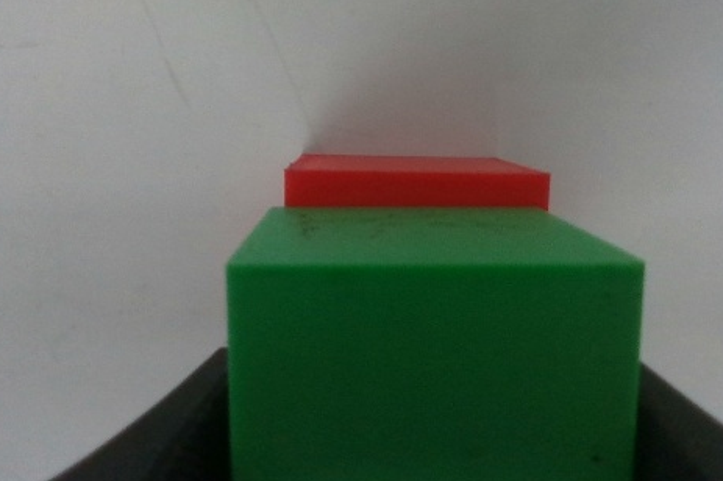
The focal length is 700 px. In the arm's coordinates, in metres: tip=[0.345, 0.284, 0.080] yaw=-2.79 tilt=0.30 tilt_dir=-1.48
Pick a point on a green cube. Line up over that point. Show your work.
Green cube: pixel (434, 324)
Where the gripper would land: (411, 415)
Offset right in the image ≈ -0.001 m
Offset up in the image ≈ 0.021 m
Image right, in the arm's axes = (cos(yaw), sin(yaw)) = (cos(-2.79), sin(-2.79)) = (-0.939, -0.344)
Image up, in the arm's axes = (-sin(yaw), cos(yaw)) = (0.344, -0.939)
Move = offset right × image right + offset up × image up = -0.001 × (-0.939, -0.344) + 0.021 × (0.344, -0.939) = (0.008, -0.019) m
New position = tip + move = (0.345, 0.284) + (0.008, -0.019) = (0.353, 0.265) m
Distance to move = √(0.008² + (-0.019)²) = 0.021 m
Lined up before the move (within 0.02 m)? 0.021 ≥ 0.02, so no
